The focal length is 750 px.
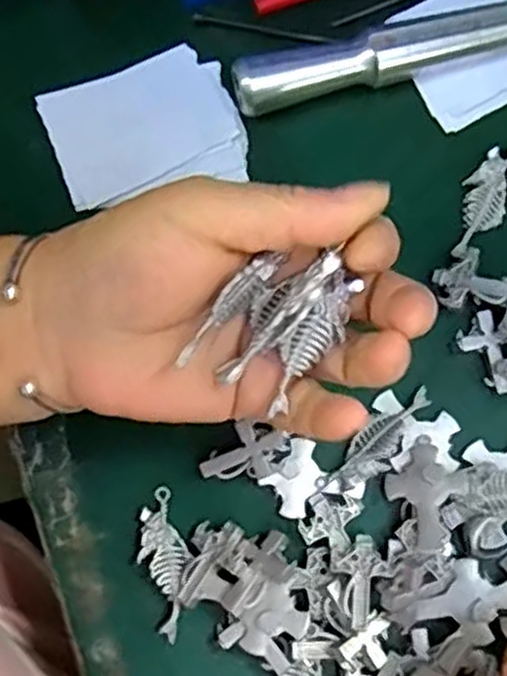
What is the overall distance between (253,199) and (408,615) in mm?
170

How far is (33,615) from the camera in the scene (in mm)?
363

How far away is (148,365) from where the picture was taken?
0.233m

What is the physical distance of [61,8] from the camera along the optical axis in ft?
1.236

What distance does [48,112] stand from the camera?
0.338 metres

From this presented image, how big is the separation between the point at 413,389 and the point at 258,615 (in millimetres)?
109

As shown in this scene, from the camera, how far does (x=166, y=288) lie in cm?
22.0

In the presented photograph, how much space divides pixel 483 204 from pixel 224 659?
21.5cm

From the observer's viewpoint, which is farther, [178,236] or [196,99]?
[196,99]

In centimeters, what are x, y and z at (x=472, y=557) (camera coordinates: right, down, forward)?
(8.5, 8.6, 28.6)

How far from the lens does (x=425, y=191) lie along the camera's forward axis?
0.328m

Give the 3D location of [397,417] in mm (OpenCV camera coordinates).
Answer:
(58, 32, 301)

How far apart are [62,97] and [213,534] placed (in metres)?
0.201

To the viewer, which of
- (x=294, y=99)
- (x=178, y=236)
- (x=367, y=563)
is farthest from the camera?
(x=294, y=99)

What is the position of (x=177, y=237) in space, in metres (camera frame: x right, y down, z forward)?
(-0.022, -0.028, 0.216)

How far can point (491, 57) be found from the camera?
0.335 m

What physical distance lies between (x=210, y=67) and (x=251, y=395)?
0.167m

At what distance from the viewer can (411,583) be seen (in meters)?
0.272

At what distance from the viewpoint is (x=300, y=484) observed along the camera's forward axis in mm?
298

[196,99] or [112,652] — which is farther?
[196,99]

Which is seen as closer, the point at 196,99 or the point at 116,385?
the point at 116,385

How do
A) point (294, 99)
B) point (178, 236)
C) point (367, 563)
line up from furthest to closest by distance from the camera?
point (294, 99)
point (367, 563)
point (178, 236)

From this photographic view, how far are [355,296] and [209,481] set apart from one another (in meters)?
0.102
